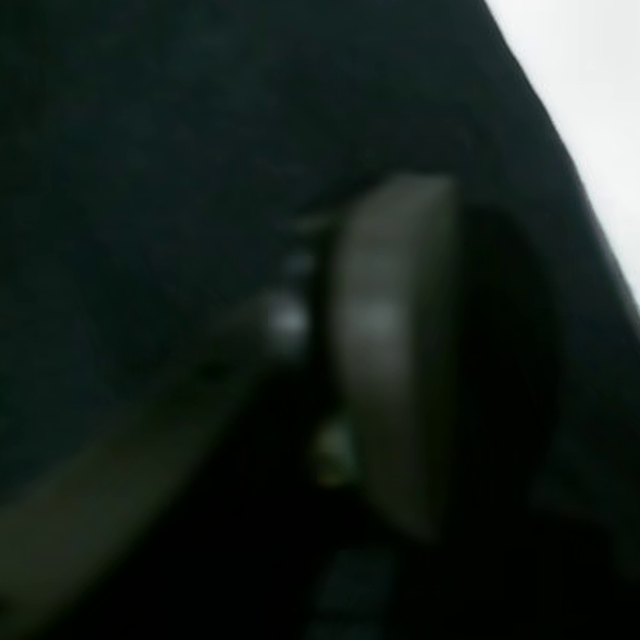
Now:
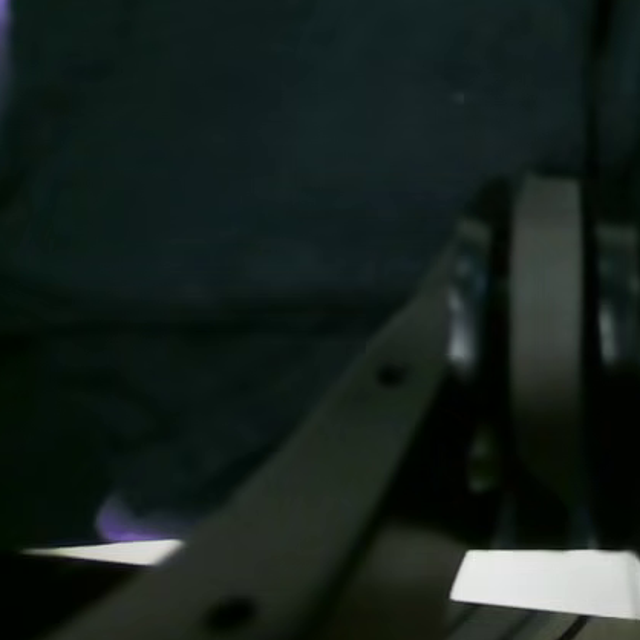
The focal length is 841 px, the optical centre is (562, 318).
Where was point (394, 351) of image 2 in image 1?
on the gripper
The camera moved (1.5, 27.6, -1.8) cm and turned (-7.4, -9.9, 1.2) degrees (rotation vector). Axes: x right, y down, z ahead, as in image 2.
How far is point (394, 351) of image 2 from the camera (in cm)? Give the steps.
Same point in image 1: it moves with the camera, so can't triangulate
Depth ~ 9.0 cm
